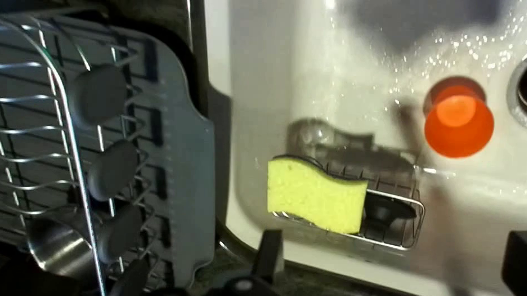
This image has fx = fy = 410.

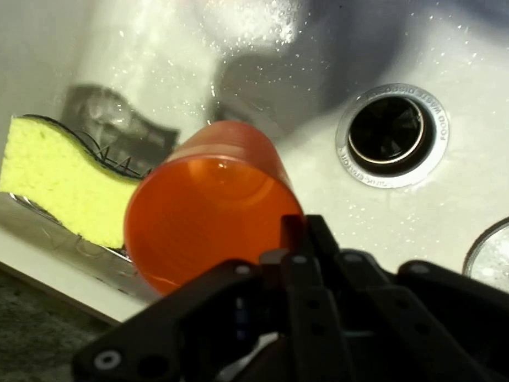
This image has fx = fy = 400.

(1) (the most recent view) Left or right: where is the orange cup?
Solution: left
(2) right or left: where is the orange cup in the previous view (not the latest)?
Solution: right
